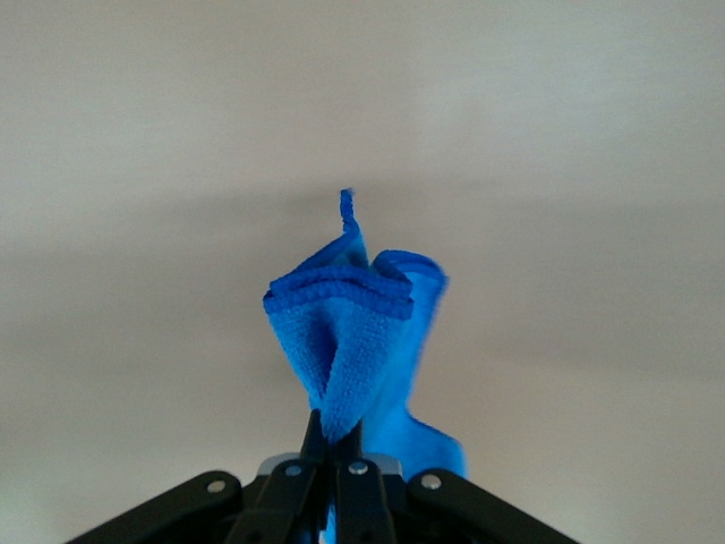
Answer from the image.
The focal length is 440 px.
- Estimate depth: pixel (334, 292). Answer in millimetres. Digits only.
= 145
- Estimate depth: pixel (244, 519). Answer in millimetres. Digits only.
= 91
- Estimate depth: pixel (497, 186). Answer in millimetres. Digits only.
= 389
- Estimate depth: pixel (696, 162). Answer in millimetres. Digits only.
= 355
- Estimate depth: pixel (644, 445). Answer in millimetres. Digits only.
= 433
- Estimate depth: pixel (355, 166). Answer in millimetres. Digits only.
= 406
